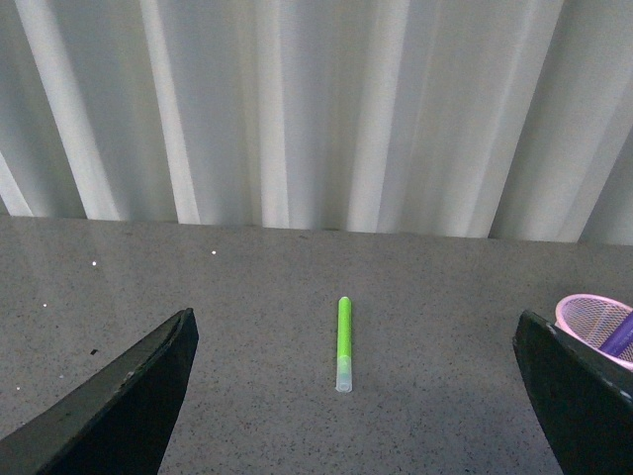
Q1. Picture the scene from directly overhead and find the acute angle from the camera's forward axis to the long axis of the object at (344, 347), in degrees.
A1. 3 deg

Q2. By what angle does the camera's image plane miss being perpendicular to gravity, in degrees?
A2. 59 deg

